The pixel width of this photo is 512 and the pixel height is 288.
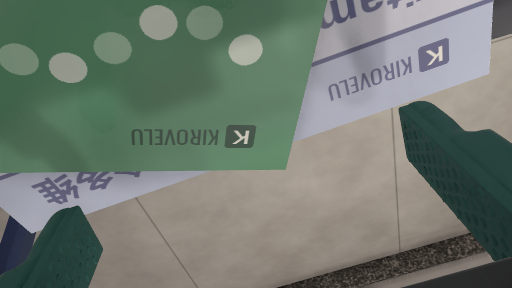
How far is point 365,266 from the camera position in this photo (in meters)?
1.778

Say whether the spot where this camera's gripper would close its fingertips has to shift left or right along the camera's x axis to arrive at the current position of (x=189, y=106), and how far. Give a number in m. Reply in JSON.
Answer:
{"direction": "left", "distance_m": 0.021}

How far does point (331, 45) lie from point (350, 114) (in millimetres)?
35

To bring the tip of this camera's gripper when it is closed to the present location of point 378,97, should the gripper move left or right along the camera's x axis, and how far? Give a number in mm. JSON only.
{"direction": "right", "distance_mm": 54}

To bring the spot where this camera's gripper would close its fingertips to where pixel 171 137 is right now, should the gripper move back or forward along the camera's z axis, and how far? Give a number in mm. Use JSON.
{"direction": "forward", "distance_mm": 22}

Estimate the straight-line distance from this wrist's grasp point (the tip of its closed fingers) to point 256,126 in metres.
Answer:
0.032

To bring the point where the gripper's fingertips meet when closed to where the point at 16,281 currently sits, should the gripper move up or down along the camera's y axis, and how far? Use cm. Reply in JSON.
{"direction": "down", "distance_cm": 2.4}

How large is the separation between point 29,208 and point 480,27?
0.196m

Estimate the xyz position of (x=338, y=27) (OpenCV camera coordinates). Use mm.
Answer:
(29, -41, 157)

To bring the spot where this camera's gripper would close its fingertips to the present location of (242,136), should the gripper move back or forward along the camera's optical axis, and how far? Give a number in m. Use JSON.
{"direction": "forward", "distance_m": 0.027}

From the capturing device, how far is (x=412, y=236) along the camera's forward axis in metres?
1.723

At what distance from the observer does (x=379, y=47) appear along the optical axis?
0.165 metres

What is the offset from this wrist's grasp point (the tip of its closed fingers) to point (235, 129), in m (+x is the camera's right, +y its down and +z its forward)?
(-0.004, -0.018, 0.024)

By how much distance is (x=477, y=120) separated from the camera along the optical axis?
136.1 centimetres

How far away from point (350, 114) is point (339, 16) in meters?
0.045

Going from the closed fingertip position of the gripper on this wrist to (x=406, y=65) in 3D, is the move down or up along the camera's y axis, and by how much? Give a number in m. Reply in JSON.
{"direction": "up", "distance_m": 0.043}

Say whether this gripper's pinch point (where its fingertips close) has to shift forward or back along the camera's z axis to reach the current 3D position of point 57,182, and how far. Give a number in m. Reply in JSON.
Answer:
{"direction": "forward", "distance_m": 0.031}

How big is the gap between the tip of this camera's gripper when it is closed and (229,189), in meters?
1.245

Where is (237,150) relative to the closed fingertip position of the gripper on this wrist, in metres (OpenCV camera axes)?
(-0.003, -0.010, 0.032)

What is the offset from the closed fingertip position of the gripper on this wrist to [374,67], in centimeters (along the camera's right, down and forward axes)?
(5.0, -4.2, 1.8)
